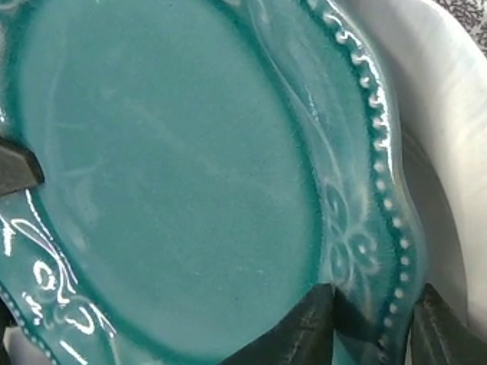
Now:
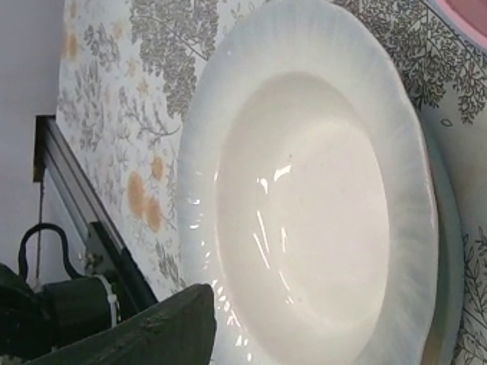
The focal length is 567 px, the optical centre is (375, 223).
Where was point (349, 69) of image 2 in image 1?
[439, 103]
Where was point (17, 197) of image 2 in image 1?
out of view
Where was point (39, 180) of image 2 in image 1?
hidden
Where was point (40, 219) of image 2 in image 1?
hidden
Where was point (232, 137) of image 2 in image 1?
hidden
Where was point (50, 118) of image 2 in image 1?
hidden
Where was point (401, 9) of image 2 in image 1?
out of view
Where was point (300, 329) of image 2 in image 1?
out of view
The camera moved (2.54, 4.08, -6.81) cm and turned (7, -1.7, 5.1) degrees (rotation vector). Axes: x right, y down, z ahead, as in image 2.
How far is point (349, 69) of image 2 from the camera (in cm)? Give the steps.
Same point in image 1: (439, 103)
Lens distortion: small
Corrected for the turn = (439, 103) rotated by (-7, 1.7, -5.1) degrees = (447, 168)
Parallax in y = 168 − 69 = 99 px
Pixels from centre = 168 − 223 = -55 px
Depth = (focal length × move down − pixels from centre × move ahead) ÷ parallax = (567 × 4.08 − (-55) × (-6.81)) ÷ 99 = (2313.36 − 374.55) ÷ 99 = 1938.81 ÷ 99 = 19.6 cm
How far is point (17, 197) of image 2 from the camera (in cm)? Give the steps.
Same point in image 1: out of view, so can't triangulate
Estimated depth ≈ 72.5 cm
